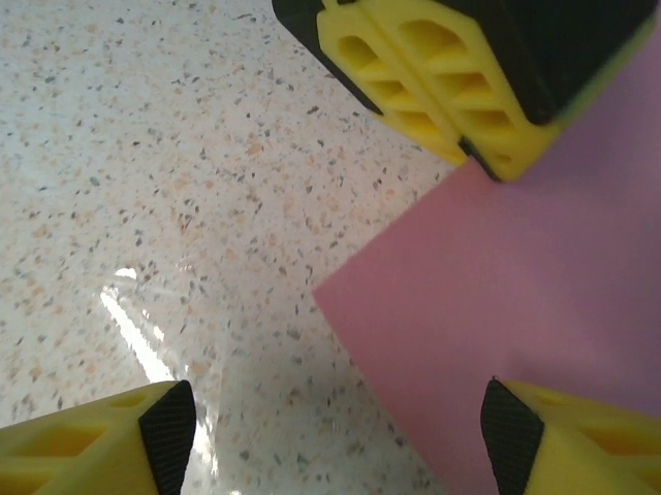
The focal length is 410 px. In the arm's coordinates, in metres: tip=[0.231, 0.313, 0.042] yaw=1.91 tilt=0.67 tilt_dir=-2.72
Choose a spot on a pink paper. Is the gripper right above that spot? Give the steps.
Pink paper: at (527, 278)
Spot straight below the gripper: (344, 385)
Offset right in the image ≈ 0.057 m
Offset up in the image ≈ 0.032 m
Image right, in the arm's axes = (cos(yaw), sin(yaw)) = (cos(1.91), sin(1.91)) = (-0.333, 0.943)
Image up, in the arm's axes = (-sin(yaw), cos(yaw)) = (-0.943, -0.333)
Move = offset right × image right + offset up × image up = 0.057 × (-0.333, 0.943) + 0.032 × (-0.943, -0.333) = (-0.049, 0.043) m
Goal = tip + move = (0.231, 0.313) + (-0.049, 0.043) = (0.182, 0.356) m
Distance to move = √((-0.049)² + 0.043²) = 0.065 m
Lined up (within 0.02 m)? 0.065 ≥ 0.02, so no
